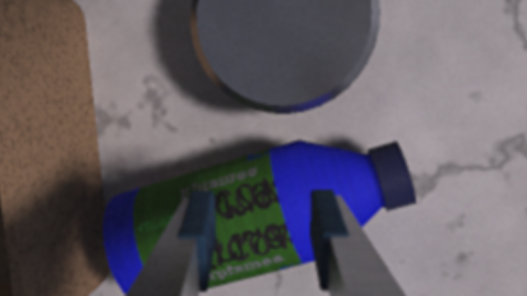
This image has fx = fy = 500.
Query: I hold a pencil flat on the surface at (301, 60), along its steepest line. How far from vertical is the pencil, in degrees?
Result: 90°
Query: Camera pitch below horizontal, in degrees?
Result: 81°
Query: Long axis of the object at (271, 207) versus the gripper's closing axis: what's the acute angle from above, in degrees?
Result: 17°
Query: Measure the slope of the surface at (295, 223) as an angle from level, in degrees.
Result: 6°
